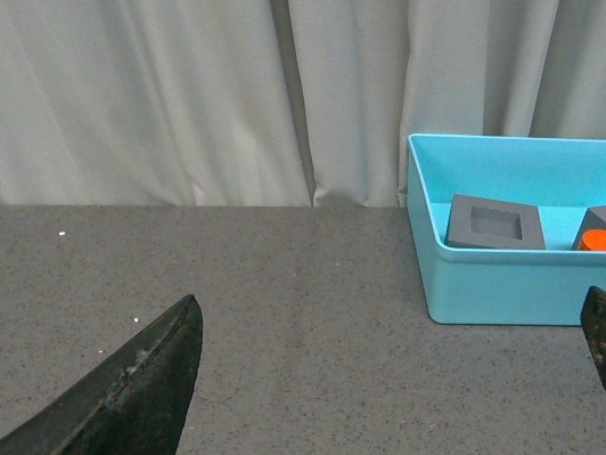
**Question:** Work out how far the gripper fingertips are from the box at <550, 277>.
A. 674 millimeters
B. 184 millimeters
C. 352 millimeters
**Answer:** C. 352 millimeters

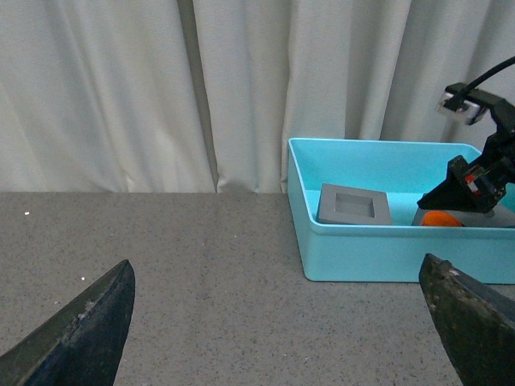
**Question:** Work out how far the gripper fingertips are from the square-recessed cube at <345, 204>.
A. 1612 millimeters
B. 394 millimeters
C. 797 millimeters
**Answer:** B. 394 millimeters

